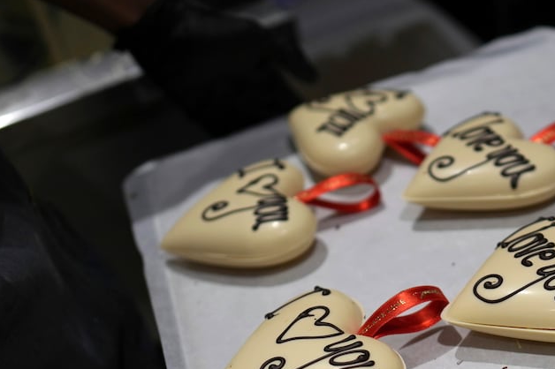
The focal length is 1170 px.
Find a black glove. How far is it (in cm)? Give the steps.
Pixel: (215, 61)
Endpoints: (130, 26), (300, 97)
Span in the image = √((300 − 130)² + (97 − 26)²) = 184 px
Real span ≈ 14.5 cm
Depth = focal length × real span / span in the image = 1170 × 14.5 / 184 = 92.2 cm
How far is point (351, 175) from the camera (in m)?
0.79
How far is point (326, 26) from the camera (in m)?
1.15
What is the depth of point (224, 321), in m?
0.72
